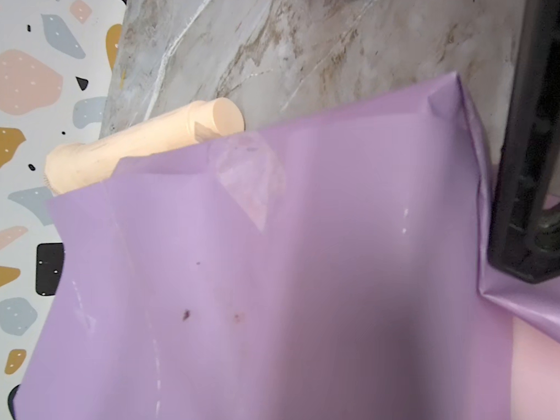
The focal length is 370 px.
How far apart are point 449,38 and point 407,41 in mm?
22

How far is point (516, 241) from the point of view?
0.271 feet

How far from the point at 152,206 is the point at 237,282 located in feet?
0.158

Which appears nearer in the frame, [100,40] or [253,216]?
[253,216]

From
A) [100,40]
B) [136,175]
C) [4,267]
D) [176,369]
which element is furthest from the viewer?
[100,40]

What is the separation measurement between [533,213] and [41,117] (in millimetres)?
498

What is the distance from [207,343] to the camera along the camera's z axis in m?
0.111

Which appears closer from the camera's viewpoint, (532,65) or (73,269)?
(532,65)

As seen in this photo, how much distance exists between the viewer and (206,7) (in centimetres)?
33.4

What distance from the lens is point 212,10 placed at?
0.326 meters

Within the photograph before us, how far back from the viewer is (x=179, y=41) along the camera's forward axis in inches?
14.09

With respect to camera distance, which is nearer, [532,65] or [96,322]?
[532,65]

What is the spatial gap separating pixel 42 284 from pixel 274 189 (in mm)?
457

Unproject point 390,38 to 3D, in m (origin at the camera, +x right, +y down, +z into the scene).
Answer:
(0.056, -0.079, 0.188)

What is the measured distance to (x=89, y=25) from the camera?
19.22 inches

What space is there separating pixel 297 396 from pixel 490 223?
0.208 feet

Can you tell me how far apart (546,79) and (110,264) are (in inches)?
5.81

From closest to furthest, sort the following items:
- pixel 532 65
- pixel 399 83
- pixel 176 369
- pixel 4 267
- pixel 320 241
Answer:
pixel 532 65 → pixel 320 241 → pixel 176 369 → pixel 399 83 → pixel 4 267

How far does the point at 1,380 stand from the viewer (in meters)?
0.458

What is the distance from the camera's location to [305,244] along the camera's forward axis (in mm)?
94

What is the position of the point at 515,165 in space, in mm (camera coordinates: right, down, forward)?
(48, -9, 68)

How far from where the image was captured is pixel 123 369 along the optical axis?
136 millimetres

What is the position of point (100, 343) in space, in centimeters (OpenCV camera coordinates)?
(-6.4, 4.7, 14.9)
